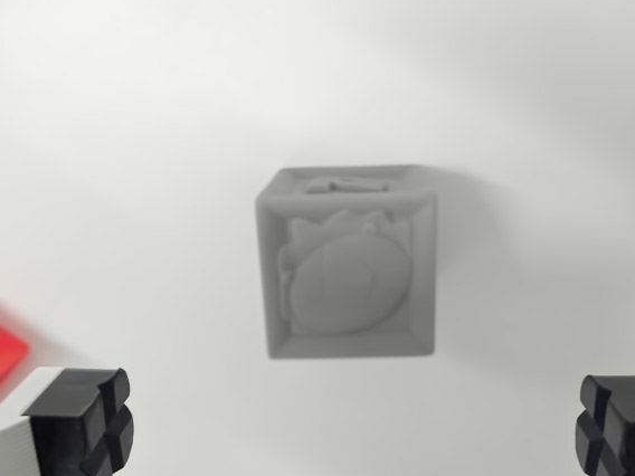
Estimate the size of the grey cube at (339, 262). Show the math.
Real size ≈ 5.3 cm
Edges: (262, 264), (435, 260)
Size in pixels = sqrt((435 - 262)^2 + (264 - 260)^2) = 173 px
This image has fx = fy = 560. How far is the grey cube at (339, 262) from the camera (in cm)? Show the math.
Distance = focal length * real size / size in pixels = 560 * 5.3 / 173 = 17.2 cm
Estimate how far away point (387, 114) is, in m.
0.212
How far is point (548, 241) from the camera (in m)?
0.226
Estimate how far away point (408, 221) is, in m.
0.170
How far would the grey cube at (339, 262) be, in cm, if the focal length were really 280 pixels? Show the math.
Distance = focal length * real size / size in pixels = 280 * 5.3 / 173 = 8.6 cm
